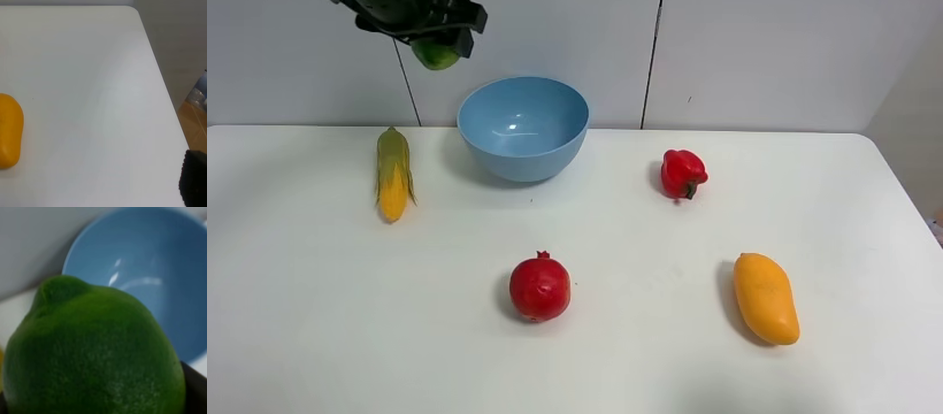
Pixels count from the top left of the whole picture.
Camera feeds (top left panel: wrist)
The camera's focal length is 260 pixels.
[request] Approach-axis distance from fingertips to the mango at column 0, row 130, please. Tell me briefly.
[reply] Approximately 224 millimeters.
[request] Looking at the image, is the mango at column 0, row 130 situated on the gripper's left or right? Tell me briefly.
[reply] Confirmed: left.
